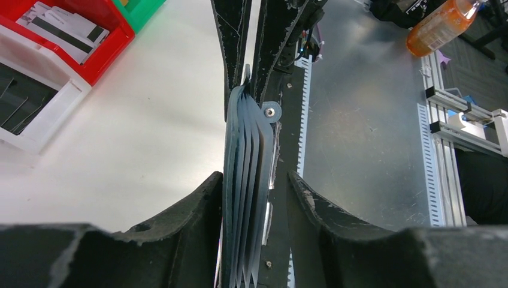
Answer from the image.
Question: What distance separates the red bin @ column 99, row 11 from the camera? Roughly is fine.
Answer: About 0.40 m.

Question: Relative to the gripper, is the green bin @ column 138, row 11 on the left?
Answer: Yes.

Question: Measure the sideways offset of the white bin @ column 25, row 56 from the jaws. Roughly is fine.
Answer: Left: 0.31 m.

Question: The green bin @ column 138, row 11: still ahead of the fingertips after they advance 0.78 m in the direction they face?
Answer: No.

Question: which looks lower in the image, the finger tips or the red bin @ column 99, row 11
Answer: The finger tips.

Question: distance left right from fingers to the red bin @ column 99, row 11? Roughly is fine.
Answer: Left: 0.24 m.

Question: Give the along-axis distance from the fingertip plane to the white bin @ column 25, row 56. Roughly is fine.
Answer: About 0.23 m.

